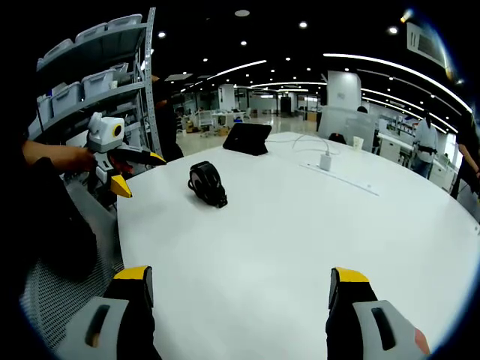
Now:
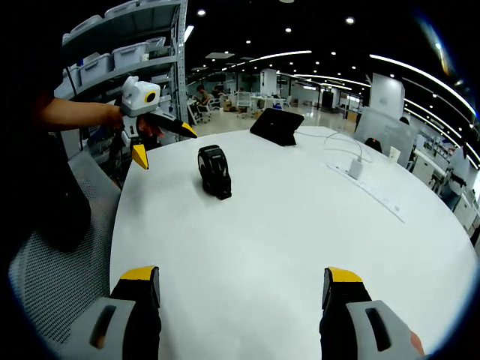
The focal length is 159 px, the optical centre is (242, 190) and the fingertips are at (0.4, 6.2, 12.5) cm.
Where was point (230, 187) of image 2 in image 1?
[225, 195]
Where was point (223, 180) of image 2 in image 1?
[218, 190]
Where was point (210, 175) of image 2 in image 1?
[206, 187]
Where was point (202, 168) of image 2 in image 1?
[196, 183]
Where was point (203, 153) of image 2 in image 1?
[197, 169]
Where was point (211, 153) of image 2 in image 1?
[205, 168]
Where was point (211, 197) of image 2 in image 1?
[209, 207]
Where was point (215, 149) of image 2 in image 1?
[207, 164]
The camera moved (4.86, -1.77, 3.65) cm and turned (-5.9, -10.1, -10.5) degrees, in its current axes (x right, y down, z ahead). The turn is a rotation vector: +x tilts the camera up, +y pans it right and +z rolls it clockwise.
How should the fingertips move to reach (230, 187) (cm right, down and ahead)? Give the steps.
In image 1: (225, 195)
Lens distortion: small
With the camera's turn undone = (225, 195) rotated by (5.9, 10.1, 10.5) degrees = (254, 178)
Parallax in x = 254 − 230 = 24 px
Pixels from centre = 254 − 242 = 12 px
Depth = (focal length × move right − pixels from centre × move ahead) / parallax = (159 × 4.86 − 12 × 3.65) / 24 = (772.74 − 43.8) / 24 = 728.94 / 24 = 30.4 cm
Right of the camera ≈ -2.2 cm
Down from the camera ≈ -0.7 cm
Offset = (right, down, depth) − fingertips = (-2.2, -0.7, 30.4) − (0.4, 6.2, 12.5) = (-2.6, -6.9, 17.9) cm
Between the fingers? no
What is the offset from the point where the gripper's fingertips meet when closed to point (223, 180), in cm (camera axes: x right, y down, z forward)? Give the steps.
In image 1: (218, 190)
Lens distortion: small
With the camera's turn undone = (218, 190) rotated by (5.9, 10.1, 10.5) degrees = (248, 172)
Parallax in x = 248 − 223 = 25 px
Pixels from centre = 248 − 242 = 6 px
Depth = (focal length × move right − pixels from centre × move ahead) / parallax = (159 × 4.86 − 6 × 3.65) / 25 = (772.74 − 21.9) / 25 = 750.84 / 25 = 30.0 cm
Right of the camera = (x − centre x) × depth / focal length = (223 − 242) × 30.0 / 159 = -3.6 cm
Down from the camera = (y − centre y) × depth / focal length = (180 − 190) × 30.0 / 159 = -1.9 cm
Offset = (right, down, depth) − fingertips = (-3.6, -1.9, 30.0) − (0.4, 6.2, 12.5) = (-4.0, -8.1, 17.5) cm
Between the fingers? no
